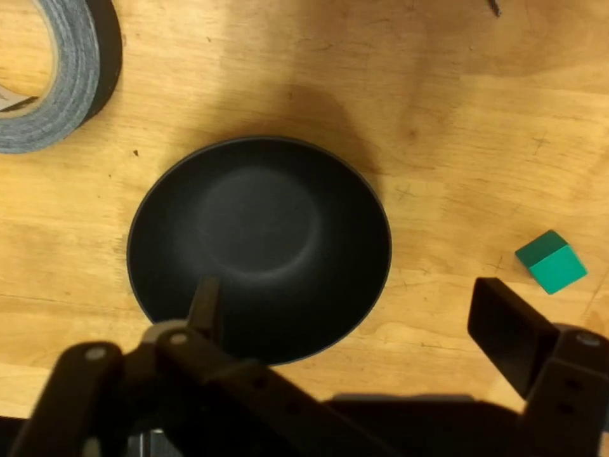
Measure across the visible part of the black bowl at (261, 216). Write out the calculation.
Real size: about 16.7 cm
Edges: (145, 196), (378, 295)
Size in pixels = sqrt((378 - 145)^2 + (295 - 196)^2) = 253 px
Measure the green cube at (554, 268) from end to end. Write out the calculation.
Real size: about 4.2 cm
Edges: (535, 239), (566, 285)
Size in pixels = sqrt((566 - 535)^2 + (285 - 239)^2) = 55 px
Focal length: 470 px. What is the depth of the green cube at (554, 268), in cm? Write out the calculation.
Depth = focal length * real size / size in pixels = 470 * 4.2 / 55 = 35.9 cm
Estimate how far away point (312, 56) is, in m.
0.308
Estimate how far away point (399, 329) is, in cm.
41.2
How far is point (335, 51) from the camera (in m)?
0.307
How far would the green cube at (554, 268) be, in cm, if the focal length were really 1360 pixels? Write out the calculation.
Depth = focal length * real size / size in pixels = 1360 * 4.2 / 55 = 103.9 cm
